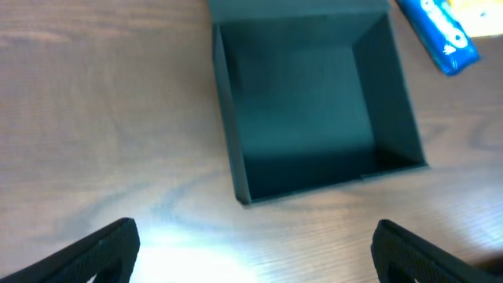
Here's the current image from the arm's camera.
The remaining forward travel before the fingers are even with the box @ (320, 126) is 24 centimetres.
The remaining forward travel before the fingers are even with the Oreo packet @ (446, 40) is 30 centimetres.
Centering the claw on the Oreo packet @ (446, 40) means moving it 27 centimetres to the right and 4 centimetres up.
The lateral offset of the box @ (320, 126) from the gripper fingertips is 9 centimetres to the right.
